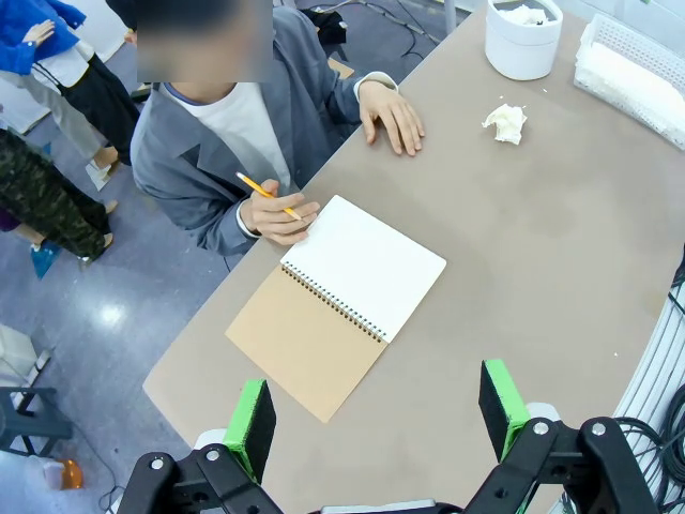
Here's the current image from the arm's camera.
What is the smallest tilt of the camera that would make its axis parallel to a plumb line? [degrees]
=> 24°
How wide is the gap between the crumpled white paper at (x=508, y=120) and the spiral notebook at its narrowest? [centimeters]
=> 23 centimeters
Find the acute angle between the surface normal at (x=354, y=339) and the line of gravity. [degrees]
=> 0°
